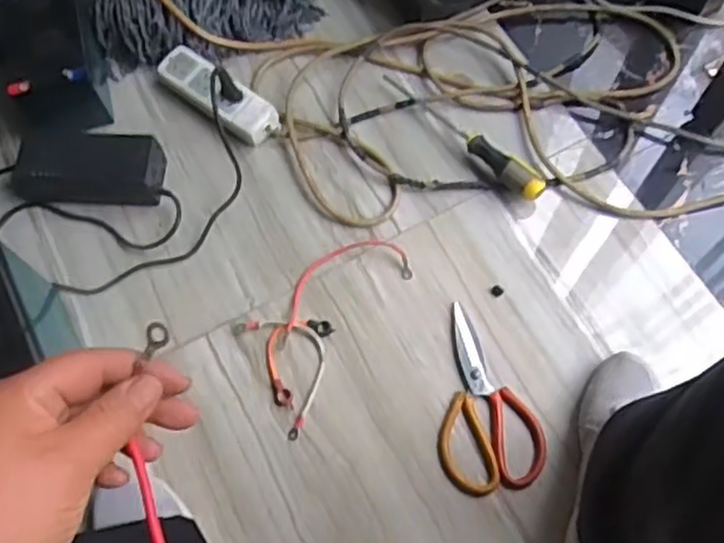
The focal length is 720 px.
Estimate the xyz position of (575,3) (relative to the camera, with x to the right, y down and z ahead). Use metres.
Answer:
(0.298, -0.374, 1.000)

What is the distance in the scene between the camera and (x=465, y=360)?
2.633 ft

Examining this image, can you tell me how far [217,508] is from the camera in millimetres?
758

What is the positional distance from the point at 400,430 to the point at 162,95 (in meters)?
0.550

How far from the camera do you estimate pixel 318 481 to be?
0.762m

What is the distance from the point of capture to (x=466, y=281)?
2.771ft

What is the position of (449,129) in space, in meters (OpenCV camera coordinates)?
(0.111, -0.180, 0.911)

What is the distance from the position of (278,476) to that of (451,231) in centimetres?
34.8

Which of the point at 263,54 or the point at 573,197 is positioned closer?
the point at 573,197

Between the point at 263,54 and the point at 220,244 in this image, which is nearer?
the point at 220,244

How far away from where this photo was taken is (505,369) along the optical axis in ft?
2.628

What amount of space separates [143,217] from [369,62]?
36.1 centimetres

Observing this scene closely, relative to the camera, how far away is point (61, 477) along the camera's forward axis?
28.2 centimetres

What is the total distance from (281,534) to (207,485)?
0.098 metres

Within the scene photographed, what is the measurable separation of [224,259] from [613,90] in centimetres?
54.4

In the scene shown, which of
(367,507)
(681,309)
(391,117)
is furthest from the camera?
(391,117)

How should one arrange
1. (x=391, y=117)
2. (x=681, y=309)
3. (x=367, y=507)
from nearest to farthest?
(x=367, y=507), (x=681, y=309), (x=391, y=117)

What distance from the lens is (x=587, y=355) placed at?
80.2 cm

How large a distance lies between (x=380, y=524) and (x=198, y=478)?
20.1cm

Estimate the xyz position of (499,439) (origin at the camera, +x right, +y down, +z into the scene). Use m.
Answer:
(0.147, 0.180, 0.768)

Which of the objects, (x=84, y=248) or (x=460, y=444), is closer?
(x=460, y=444)

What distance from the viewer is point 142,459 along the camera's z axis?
0.342m

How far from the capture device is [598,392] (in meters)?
0.756
